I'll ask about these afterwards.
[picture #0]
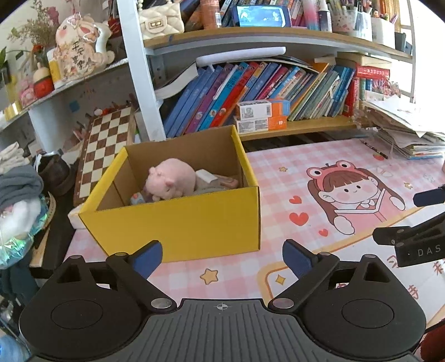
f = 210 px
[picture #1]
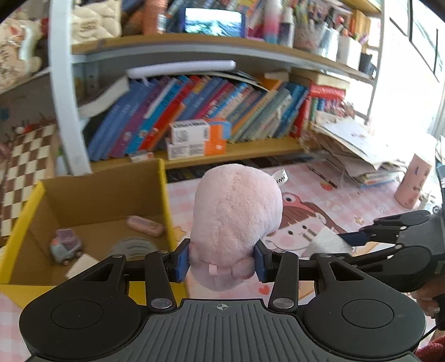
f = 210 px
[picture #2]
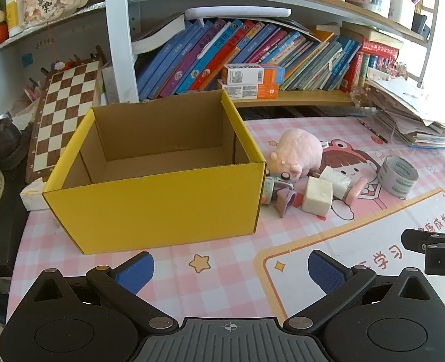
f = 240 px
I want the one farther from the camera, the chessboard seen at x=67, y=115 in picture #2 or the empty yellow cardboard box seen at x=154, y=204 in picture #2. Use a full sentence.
Measured from the camera, the farther of the chessboard seen at x=67, y=115 in picture #2 and the empty yellow cardboard box seen at x=154, y=204 in picture #2 is the chessboard.
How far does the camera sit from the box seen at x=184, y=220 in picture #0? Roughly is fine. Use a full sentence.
The camera sees the box seen at x=184, y=220 in picture #0 at a depth of 246 mm.
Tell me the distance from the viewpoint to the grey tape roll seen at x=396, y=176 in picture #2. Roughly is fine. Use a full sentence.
In camera coordinates, the grey tape roll seen at x=396, y=176 in picture #2 has a depth of 346 mm.
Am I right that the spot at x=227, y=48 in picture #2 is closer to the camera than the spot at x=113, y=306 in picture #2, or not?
no
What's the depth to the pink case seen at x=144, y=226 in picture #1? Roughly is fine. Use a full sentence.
The pink case seen at x=144, y=226 in picture #1 lies at roughly 341 mm from the camera.
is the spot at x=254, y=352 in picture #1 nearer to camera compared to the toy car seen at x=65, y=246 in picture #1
yes
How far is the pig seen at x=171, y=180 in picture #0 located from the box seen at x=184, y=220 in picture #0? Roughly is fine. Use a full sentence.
distance from the pig seen at x=171, y=180 in picture #0 to the box seen at x=184, y=220 in picture #0 is roughly 111 mm
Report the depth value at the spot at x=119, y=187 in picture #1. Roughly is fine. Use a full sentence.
The spot at x=119, y=187 in picture #1 appears at a camera distance of 323 mm.
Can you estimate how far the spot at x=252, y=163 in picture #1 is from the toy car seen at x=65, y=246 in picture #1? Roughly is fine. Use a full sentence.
The segment joining the toy car seen at x=65, y=246 in picture #1 and the spot at x=252, y=163 in picture #1 has a length of 606 mm.
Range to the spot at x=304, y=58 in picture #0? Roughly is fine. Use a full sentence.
Along the camera's viewing axis, the spot at x=304, y=58 in picture #0 is 616 mm out.
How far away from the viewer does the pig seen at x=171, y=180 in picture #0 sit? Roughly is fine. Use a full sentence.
The pig seen at x=171, y=180 in picture #0 sits 335 mm from the camera.
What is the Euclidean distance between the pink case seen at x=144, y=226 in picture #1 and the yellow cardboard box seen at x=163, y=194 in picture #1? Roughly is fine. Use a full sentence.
The real-world distance between the pink case seen at x=144, y=226 in picture #1 and the yellow cardboard box seen at x=163, y=194 in picture #1 is approximately 121 mm.
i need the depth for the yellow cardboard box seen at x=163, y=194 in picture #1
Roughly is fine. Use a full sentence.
The distance between the lens and the yellow cardboard box seen at x=163, y=194 in picture #1 is 253 mm.
